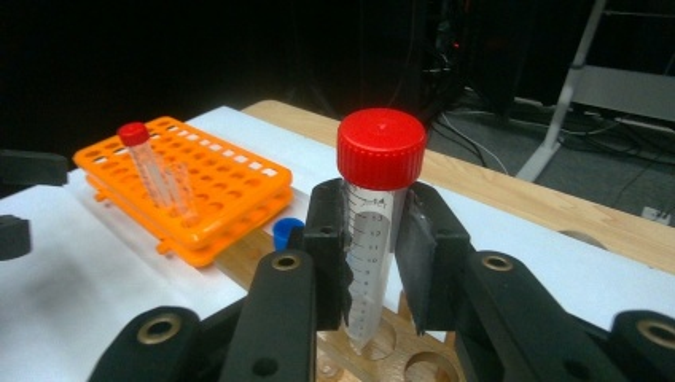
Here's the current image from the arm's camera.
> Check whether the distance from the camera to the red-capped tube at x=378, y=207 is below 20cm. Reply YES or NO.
YES
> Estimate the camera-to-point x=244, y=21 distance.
The camera is 141.0cm from point x=244, y=21.
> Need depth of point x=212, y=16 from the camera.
127.8cm or so.
